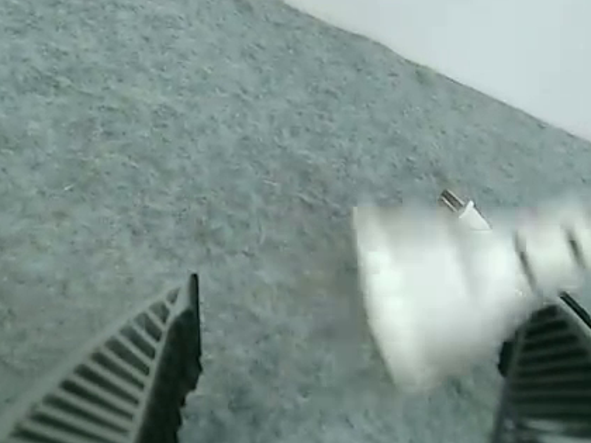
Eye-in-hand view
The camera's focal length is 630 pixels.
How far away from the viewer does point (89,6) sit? Approx. 12.8 inches.
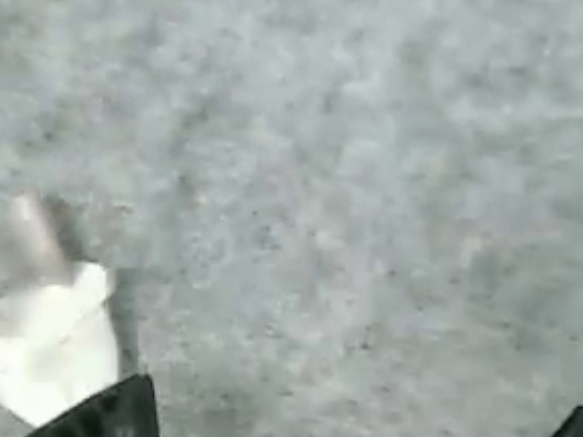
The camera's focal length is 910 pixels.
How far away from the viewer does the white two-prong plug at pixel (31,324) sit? Approx. 5.7 inches.
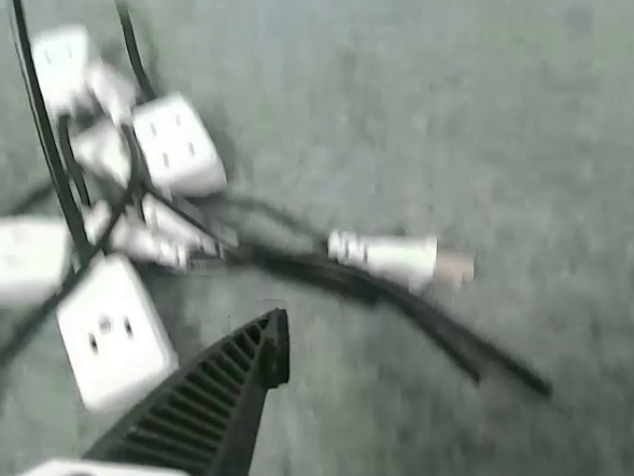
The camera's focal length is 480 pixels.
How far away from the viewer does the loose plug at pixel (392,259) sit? Approx. 7.3 inches.
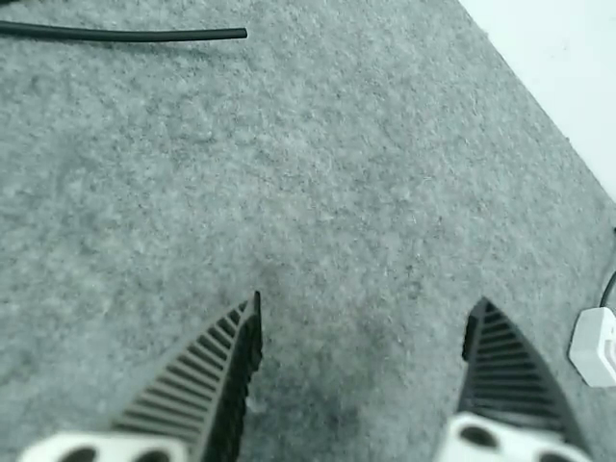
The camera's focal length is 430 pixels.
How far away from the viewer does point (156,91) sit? Approx. 6.0 inches.
